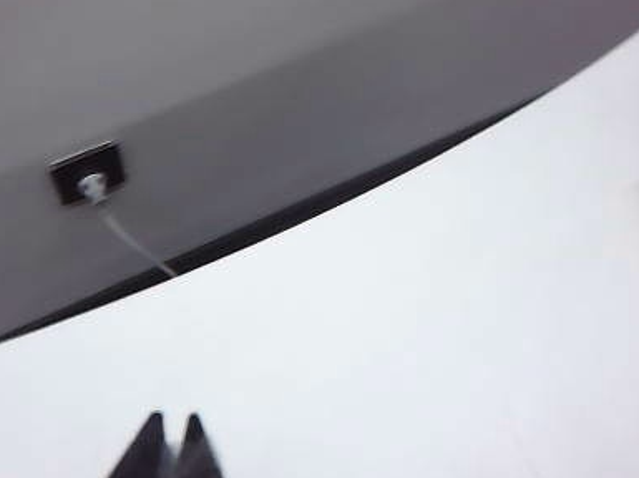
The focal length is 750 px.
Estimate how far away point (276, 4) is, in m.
0.859
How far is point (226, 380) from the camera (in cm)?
47.2
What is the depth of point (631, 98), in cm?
59.5
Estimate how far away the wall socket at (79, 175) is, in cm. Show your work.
Physical size: about 8.5 cm
Endpoints: (56, 185), (121, 160)
Apparent size = sqrt((121 - 56)^2 + (185 - 160)^2) = 70 px
Depth = focal length * physical size / apparent size = 750 * 8.5 / 70 = 91.1 cm
